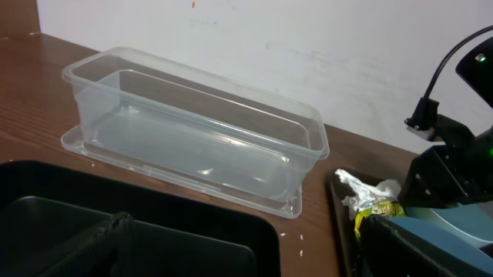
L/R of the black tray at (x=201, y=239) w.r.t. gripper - Left
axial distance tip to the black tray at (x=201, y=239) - 12.0 centimetres
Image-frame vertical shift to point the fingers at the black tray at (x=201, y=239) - Down
